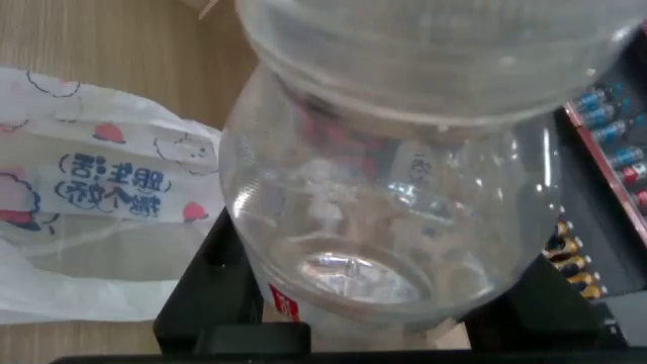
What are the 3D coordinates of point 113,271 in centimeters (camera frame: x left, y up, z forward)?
(20.7, -9.0, 32.4)

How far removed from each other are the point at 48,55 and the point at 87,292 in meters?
0.281

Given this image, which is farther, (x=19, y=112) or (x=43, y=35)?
(x=43, y=35)

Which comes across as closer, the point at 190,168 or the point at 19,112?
the point at 19,112

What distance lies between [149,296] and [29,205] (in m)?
0.153

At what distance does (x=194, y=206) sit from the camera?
1.348 feet

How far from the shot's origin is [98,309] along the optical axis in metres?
0.252

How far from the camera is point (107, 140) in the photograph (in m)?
0.352

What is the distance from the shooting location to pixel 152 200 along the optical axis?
1.268 feet

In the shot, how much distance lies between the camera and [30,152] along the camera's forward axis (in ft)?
1.013

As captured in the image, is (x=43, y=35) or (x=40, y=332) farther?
(x=43, y=35)

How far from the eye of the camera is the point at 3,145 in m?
0.294

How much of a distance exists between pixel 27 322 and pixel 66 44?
299 millimetres

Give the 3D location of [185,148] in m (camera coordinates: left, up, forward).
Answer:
(0.165, 0.039, 0.395)

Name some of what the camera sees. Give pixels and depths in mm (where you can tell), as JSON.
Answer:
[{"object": "bag", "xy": [90, 202], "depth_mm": 339}, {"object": "clear water bottle", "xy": [383, 202]}]

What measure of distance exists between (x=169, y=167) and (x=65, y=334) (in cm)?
19.0

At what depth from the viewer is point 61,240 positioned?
30.9 centimetres

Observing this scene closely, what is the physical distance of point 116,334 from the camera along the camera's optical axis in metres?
0.310
